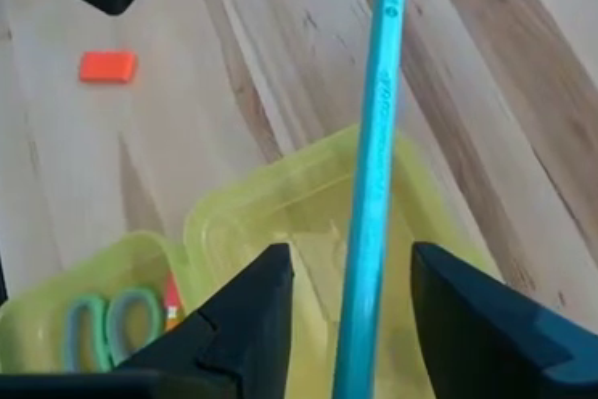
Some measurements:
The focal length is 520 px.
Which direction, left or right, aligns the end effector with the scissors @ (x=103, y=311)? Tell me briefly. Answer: Left, no doubt.
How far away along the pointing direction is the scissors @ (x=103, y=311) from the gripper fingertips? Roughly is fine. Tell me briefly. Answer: Roughly 19 centimetres ahead of the tips.
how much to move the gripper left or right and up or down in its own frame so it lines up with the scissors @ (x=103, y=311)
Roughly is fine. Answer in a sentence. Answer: The gripper should go 15 centimetres left and 15 centimetres down.
